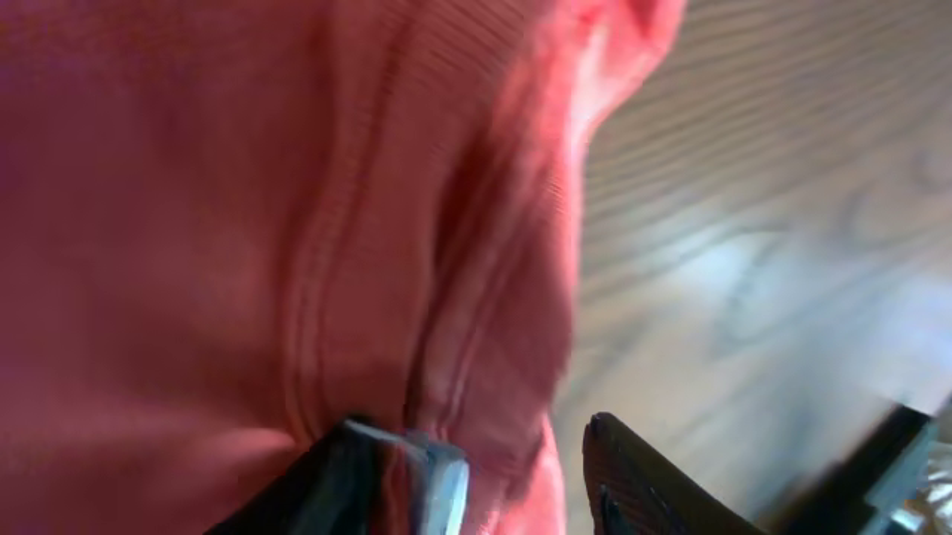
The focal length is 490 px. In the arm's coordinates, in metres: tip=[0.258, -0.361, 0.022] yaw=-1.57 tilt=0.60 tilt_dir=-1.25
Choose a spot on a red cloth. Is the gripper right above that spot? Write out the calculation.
Red cloth: at (292, 162)
Going straight down, the gripper lands at: (405, 372)
Error right in the image ≈ -0.023 m
Error up in the image ≈ 0.052 m
Image right, in the arm's axes = (cos(yaw), sin(yaw)) = (cos(-1.57), sin(-1.57)) = (0.001, -1.000)
Image up, in the arm's axes = (-sin(yaw), cos(yaw)) = (1.000, 0.001)
Move = error right * image right + error up * image up = -0.023 * (0.001, -1.000) + 0.052 * (1.000, 0.001) = (0.052, 0.023) m
Target = tip + move = (0.258, -0.361) + (0.052, 0.023) = (0.310, -0.338) m
Length of the move = sqrt(0.052^2 + 0.023^2) = 0.057 m
Lined up (within 0.02 m)? 0.057 >= 0.02, so no
